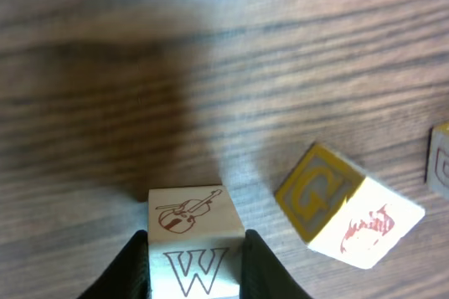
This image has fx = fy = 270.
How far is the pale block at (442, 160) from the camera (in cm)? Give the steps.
True size: about 3.1 cm
Opposite edges: (442, 124), (442, 195)
Apparent size = 195 - 124 = 71 px
Distance = focal length * true size / apparent size = 270 * 3.1 / 71 = 11.8 cm
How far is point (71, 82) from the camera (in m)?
0.088
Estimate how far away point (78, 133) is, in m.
0.095
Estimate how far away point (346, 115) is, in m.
0.106
